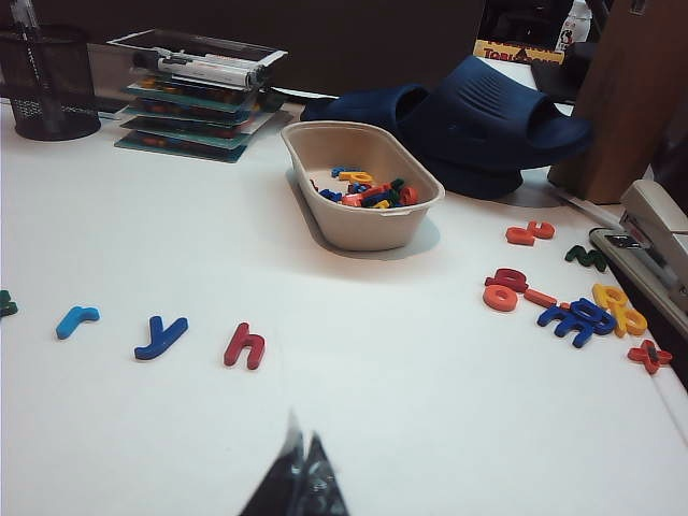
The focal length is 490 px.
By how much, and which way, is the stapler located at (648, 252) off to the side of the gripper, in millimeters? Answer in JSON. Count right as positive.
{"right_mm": 251}
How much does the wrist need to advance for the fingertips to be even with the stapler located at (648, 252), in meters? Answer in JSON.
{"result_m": 0.294}
